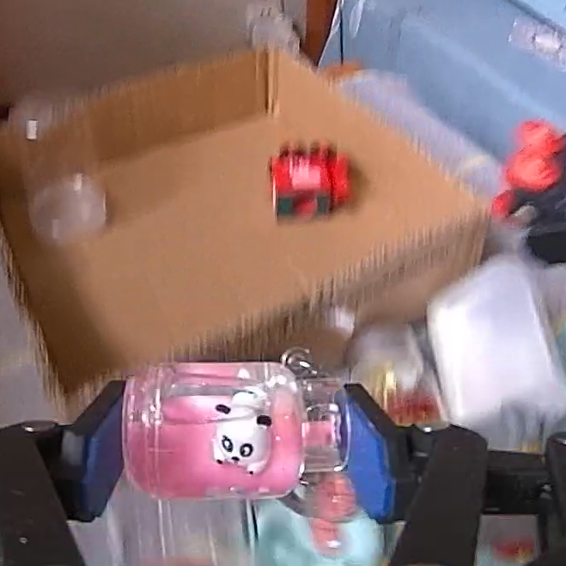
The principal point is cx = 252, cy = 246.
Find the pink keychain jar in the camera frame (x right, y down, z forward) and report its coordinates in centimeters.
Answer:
[-0.4, 4.0, 12.2]
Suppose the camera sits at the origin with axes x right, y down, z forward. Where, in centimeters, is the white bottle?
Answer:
[12.8, 5.3, 29.9]
